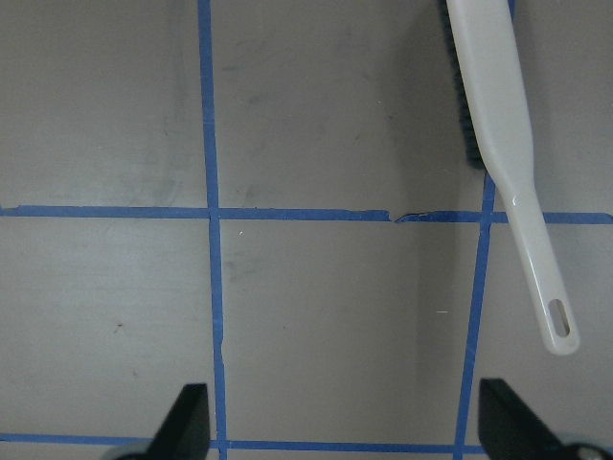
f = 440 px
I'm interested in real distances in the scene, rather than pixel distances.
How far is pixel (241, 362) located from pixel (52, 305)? 18.7 centimeters
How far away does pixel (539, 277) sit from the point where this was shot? 32.0 centimeters
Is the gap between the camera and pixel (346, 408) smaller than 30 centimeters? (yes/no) no
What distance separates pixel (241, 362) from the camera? 42.8 centimeters
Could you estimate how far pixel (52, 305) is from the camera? 41.6 centimeters
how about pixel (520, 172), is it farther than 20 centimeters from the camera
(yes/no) yes
